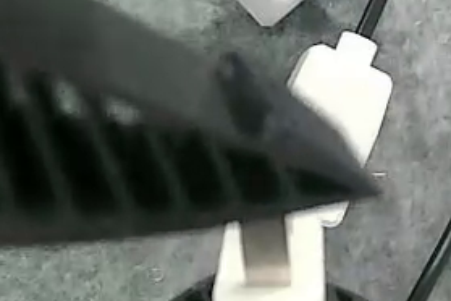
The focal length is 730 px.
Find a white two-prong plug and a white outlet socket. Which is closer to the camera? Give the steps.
White two-prong plug: at (270, 280), depth ≈ 10.5 cm
White outlet socket: at (341, 99), depth ≈ 21.1 cm
Depths: 10.5 < 21.1
Closer to the camera: white two-prong plug
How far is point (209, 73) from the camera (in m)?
0.064
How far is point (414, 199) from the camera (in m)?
0.240
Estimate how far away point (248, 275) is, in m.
0.104
